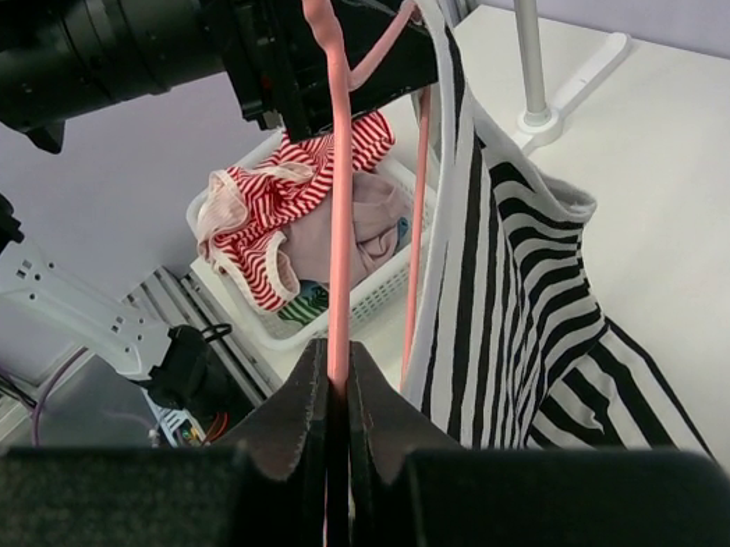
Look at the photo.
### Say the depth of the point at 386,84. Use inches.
9.6

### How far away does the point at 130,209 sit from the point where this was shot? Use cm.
84.0

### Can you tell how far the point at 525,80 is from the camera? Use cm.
70.2

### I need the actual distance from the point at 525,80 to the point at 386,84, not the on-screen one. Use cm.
52.5

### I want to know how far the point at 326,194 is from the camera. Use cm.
67.6

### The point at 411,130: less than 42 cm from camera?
No

